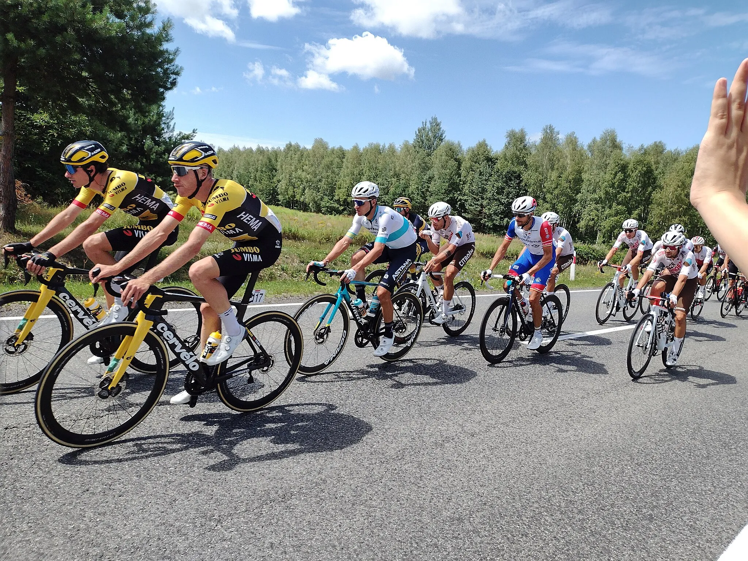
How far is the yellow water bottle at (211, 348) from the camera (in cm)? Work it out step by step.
Endpoints: (218, 331), (202, 362)
Real size ~ 29.5 cm
Size in the image = sqrt((218 - 202)**2 + (362 - 331)**2) = 35 px
Focal length ~ 460 px
Depth = focal length * real size / size in the image = 460 * 29.5 / 35 = 387.7 cm
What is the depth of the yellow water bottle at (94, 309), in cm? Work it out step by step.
Endpoints: (86, 298), (103, 318)
Real size ~ 26.8 cm
Size in the image = sqrt((103 - 86)**2 + (318 - 298)**2) = 26 px
Depth = focal length * real size / size in the image = 460 * 26.8 / 26 = 474.2 cm
